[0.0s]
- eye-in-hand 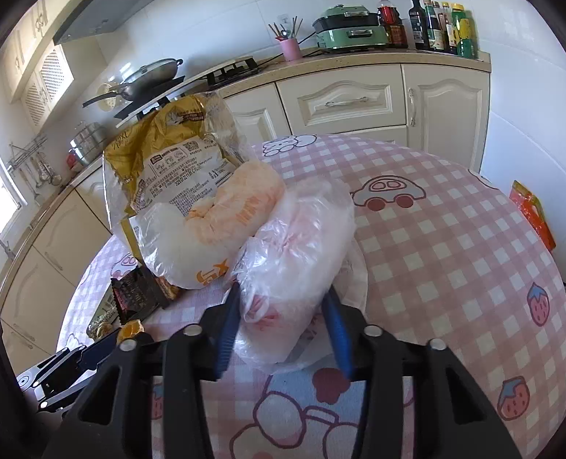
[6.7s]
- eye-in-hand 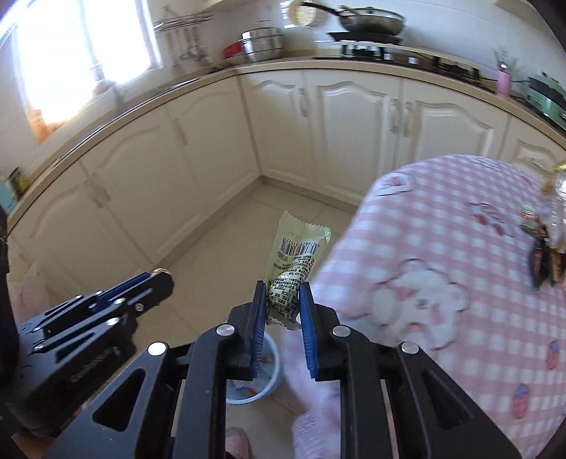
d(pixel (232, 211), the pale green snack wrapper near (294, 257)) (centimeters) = 124.0
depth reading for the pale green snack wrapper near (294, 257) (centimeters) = 14.6
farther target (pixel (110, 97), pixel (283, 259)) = pixel (110, 97)
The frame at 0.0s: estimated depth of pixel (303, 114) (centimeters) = 64.6
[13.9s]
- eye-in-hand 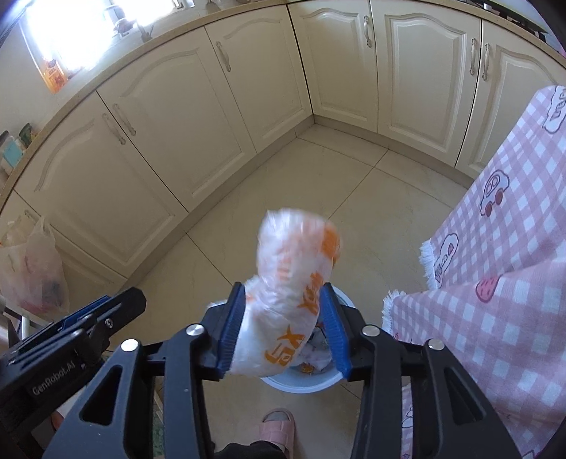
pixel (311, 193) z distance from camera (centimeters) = 93.6
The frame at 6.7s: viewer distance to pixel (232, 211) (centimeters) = 133.9
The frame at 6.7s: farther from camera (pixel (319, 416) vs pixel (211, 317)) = pixel (211, 317)
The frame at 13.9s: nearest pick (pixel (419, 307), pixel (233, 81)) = pixel (419, 307)
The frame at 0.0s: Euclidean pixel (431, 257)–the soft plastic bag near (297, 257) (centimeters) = 9.9
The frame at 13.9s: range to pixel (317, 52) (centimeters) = 78.5
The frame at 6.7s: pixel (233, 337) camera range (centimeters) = 7.2
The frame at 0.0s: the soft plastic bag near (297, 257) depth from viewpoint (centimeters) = 10.3
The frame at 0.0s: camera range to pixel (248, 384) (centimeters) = 10.9
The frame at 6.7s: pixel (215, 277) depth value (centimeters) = 102.5
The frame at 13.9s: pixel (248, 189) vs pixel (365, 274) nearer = pixel (365, 274)
